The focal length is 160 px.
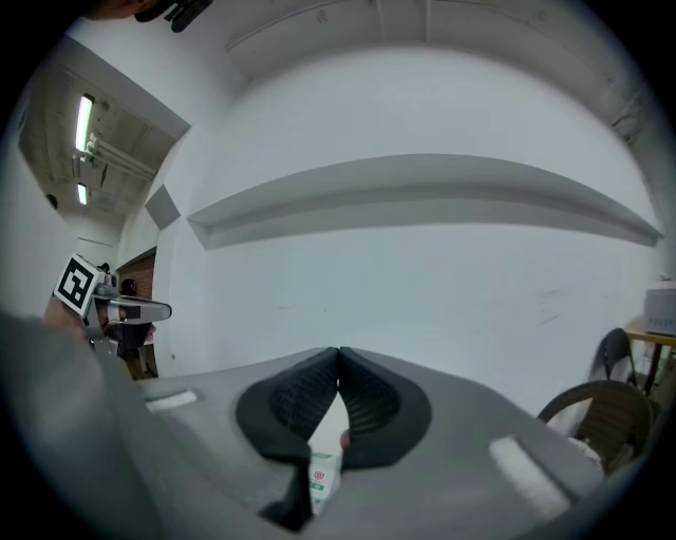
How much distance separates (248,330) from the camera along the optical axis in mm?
632

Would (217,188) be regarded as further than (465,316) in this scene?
Yes

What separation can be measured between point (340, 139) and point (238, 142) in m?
0.612

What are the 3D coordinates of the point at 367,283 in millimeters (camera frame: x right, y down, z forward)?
(93, 48, 530)

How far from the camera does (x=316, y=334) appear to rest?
0.551 metres

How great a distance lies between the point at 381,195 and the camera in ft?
1.831

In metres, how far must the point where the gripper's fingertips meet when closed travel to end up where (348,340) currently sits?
0.457

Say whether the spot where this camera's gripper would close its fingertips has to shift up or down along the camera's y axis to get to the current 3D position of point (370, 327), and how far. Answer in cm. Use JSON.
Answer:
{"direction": "down", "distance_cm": 14.1}

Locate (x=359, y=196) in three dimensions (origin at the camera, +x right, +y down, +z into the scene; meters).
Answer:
(0.078, -0.279, 0.580)

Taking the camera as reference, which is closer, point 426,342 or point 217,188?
point 426,342

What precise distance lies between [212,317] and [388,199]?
3.347ft

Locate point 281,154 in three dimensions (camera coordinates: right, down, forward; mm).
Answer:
(-218, -433, 507)

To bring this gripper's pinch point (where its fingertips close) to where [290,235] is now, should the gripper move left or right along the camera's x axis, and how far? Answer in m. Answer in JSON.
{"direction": "left", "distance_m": 0.192}

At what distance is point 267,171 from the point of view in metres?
0.509

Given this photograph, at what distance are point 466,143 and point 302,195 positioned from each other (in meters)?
0.613

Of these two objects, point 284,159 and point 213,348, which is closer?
point 284,159

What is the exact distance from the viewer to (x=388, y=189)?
0.554 m

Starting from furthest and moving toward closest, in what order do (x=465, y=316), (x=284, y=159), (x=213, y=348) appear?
1. (x=213, y=348)
2. (x=284, y=159)
3. (x=465, y=316)

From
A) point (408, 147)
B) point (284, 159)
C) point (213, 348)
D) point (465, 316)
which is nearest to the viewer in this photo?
point (408, 147)

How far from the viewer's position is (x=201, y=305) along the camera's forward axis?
74.2 centimetres

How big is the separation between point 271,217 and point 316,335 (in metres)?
0.541

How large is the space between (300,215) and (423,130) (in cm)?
54.9

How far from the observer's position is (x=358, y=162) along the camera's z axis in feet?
1.410

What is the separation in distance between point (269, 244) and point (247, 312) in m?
0.323

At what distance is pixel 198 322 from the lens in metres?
0.710

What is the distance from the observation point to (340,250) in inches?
22.47

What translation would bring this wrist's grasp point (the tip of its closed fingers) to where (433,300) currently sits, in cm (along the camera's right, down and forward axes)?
(31.1, 4.7, 36.0)
